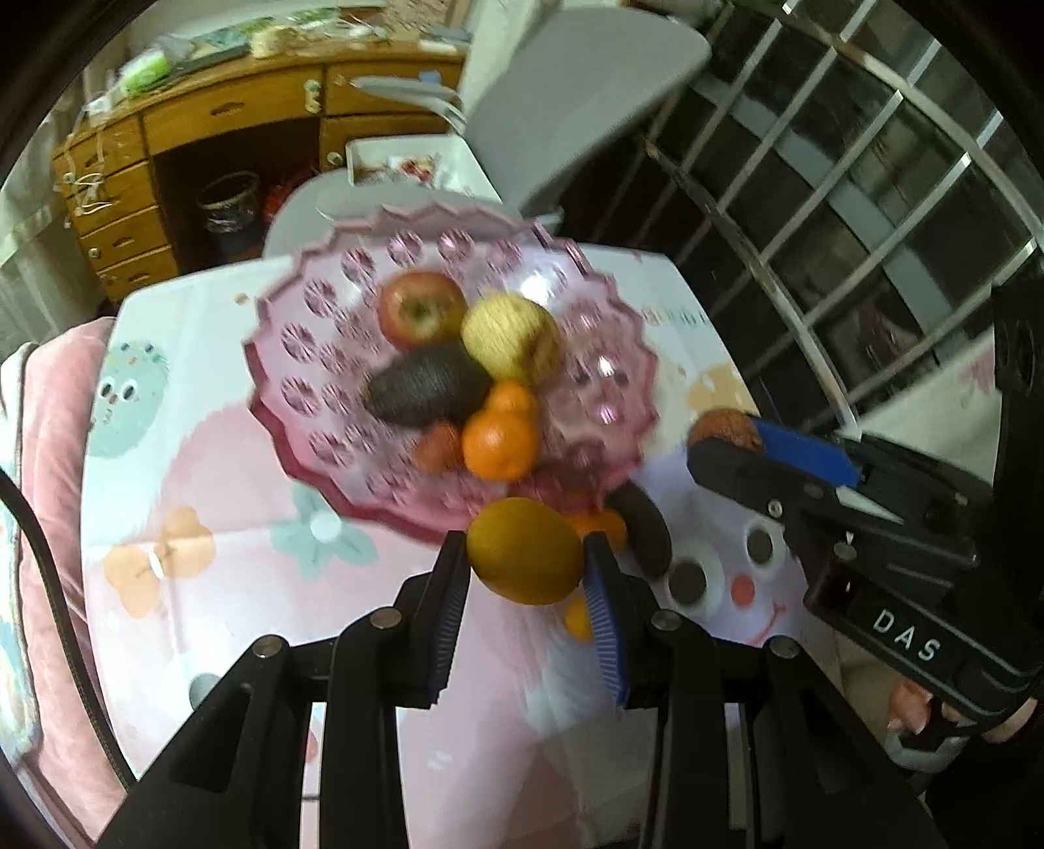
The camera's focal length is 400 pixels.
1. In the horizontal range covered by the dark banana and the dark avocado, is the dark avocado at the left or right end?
left
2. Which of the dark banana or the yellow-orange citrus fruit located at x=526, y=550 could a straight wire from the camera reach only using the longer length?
the dark banana
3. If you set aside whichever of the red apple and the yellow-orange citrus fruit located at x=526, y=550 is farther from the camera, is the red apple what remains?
no
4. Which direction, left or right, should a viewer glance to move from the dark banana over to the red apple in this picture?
left
